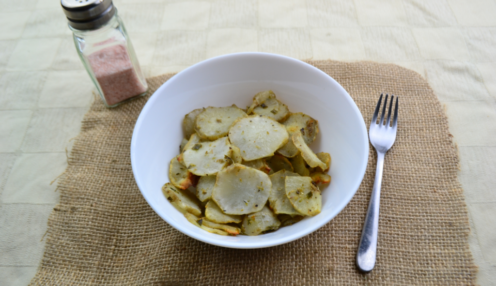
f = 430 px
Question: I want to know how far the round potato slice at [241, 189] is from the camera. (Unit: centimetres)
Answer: ~33.2 centimetres

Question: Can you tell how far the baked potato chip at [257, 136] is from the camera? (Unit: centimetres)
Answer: ~35.3 centimetres

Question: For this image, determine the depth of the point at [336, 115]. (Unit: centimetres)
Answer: ~36.7 centimetres

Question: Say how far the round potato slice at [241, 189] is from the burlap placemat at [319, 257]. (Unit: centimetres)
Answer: ~9.0 centimetres

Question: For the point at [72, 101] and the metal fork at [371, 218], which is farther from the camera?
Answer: The point at [72, 101]

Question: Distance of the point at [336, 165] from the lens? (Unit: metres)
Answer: ~0.355 metres

